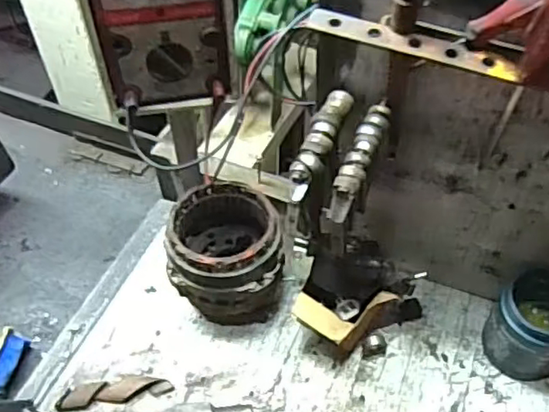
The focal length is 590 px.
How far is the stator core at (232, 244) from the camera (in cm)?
69.3
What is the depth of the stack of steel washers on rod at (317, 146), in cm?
53.7
